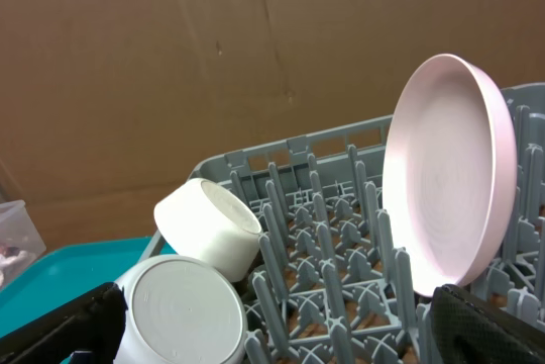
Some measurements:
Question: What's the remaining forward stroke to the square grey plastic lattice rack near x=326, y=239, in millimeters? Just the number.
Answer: 220

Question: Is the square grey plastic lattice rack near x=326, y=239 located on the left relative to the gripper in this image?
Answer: no

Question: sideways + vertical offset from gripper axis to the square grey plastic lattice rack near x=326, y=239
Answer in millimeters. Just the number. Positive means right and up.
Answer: 50, -130

